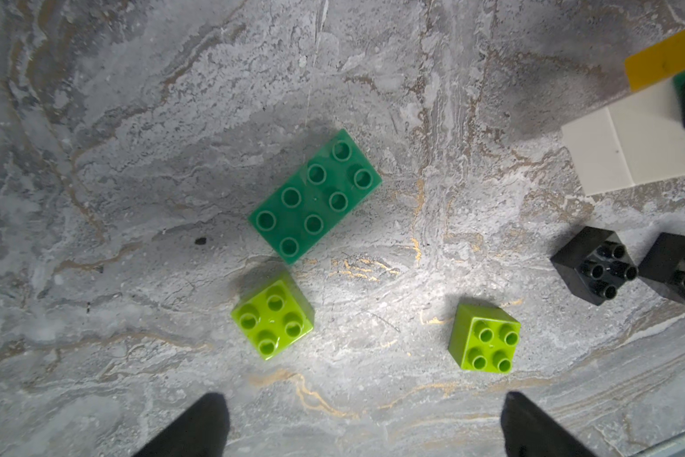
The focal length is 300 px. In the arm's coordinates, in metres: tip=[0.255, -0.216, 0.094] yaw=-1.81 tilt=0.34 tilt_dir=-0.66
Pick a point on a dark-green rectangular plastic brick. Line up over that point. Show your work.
Dark-green rectangular plastic brick: at (337, 177)
Where the gripper would land: (346, 313)
Gap right in the picture: about -0.004 m
Gap up in the picture: about 0.073 m
Picture right, in the arm's axes = (cos(yaw), sin(yaw)) = (cos(-1.81), sin(-1.81)) = (-0.237, -0.972)
Picture up, in the arm's axes = (-sin(yaw), cos(yaw)) = (0.972, -0.237)
Move = gap right * picture right + gap up * picture up = -0.004 * (-0.237, -0.972) + 0.073 * (0.972, -0.237) = (0.072, -0.013) m
Target = tip + move = (0.255, -0.216) + (0.072, -0.013) = (0.327, -0.229) m
Length of the move = sqrt(0.072^2 + (-0.013)^2) = 0.073 m
Lined up before moving (within 0.02 m)? 0.073 >= 0.02, so no
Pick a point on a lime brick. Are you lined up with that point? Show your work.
Lime brick: at (487, 331)
Where the gripper would land: (346, 313)
Gap right in the picture: about 0.078 m
Gap up in the picture: about -0.007 m
Picture right, in the arm's axes = (cos(yaw), sin(yaw)) = (cos(-1.81), sin(-1.81)) = (-0.237, -0.972)
Picture up, in the arm's axes = (-sin(yaw), cos(yaw)) = (0.972, -0.237)
Move = gap right * picture right + gap up * picture up = 0.078 * (-0.237, -0.972) + (-0.007) * (0.972, -0.237) = (-0.025, -0.074) m
Target = tip + move = (0.255, -0.216) + (-0.025, -0.074) = (0.230, -0.290) m
Length of the move = sqrt((-0.025)^2 + (-0.074)^2) = 0.078 m
Lined up (within 0.02 m)? 0.078 >= 0.02, so no
